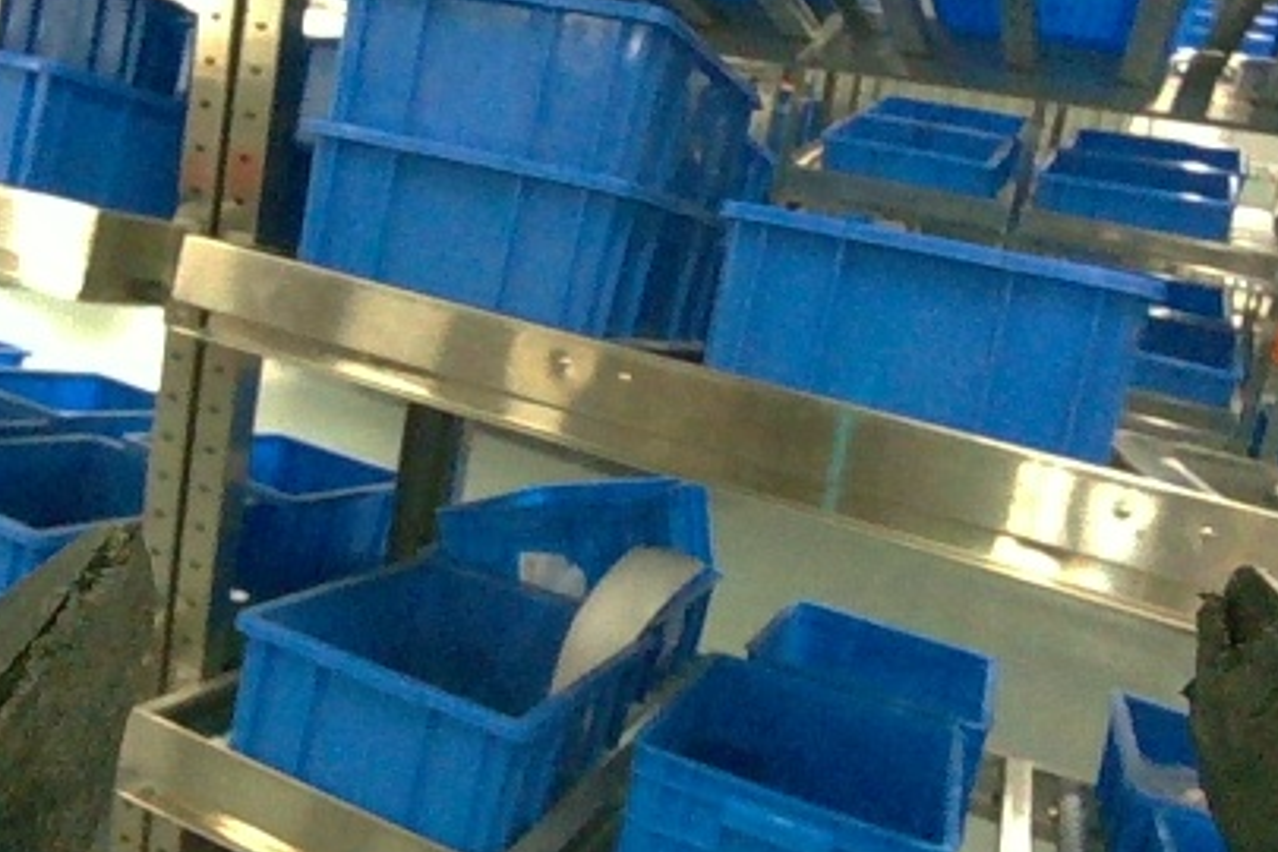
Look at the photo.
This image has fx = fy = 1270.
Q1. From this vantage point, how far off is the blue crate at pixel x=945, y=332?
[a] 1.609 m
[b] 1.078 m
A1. b

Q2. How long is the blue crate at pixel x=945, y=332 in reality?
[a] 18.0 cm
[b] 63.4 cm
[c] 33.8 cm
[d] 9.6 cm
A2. c

